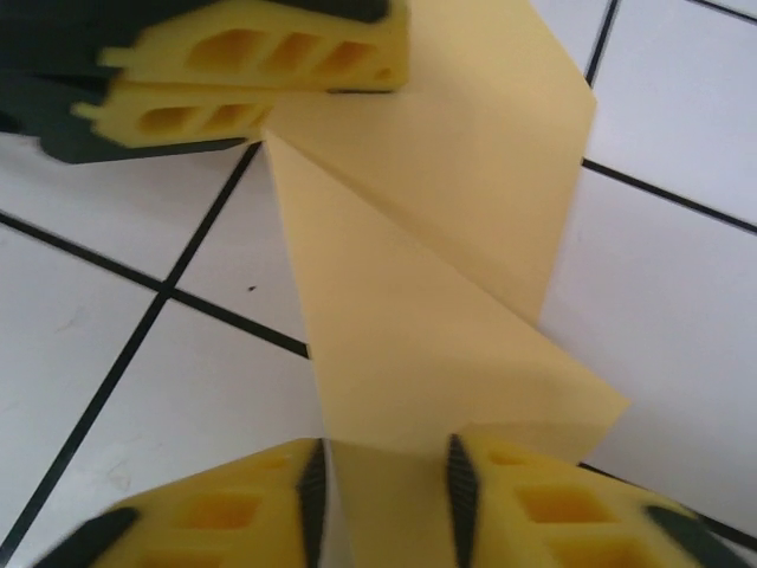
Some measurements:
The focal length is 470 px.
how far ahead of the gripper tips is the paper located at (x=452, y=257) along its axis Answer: 0.064 m
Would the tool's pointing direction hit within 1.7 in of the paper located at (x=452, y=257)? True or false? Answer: true
